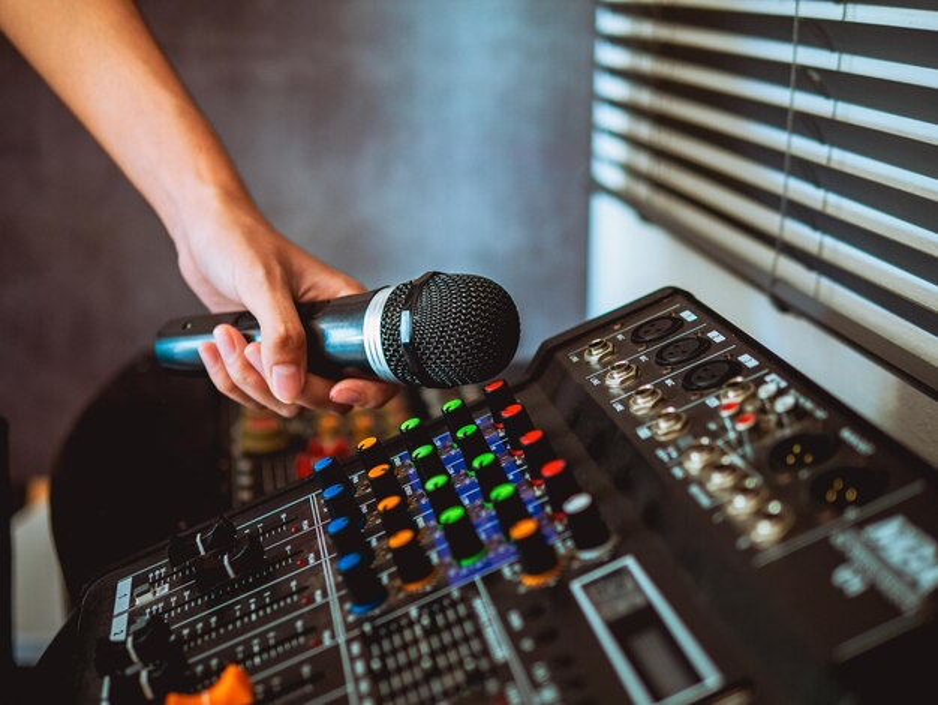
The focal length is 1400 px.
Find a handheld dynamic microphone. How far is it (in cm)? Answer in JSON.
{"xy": [384, 332], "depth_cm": 59.9}
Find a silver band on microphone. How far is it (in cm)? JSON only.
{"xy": [375, 336], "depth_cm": 60.3}
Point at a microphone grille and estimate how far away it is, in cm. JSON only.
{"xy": [453, 330], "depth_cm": 57.8}
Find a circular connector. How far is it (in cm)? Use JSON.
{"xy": [848, 486], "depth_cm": 45.6}
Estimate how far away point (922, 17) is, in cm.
57.1
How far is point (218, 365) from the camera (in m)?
0.654
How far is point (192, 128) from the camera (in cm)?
72.6
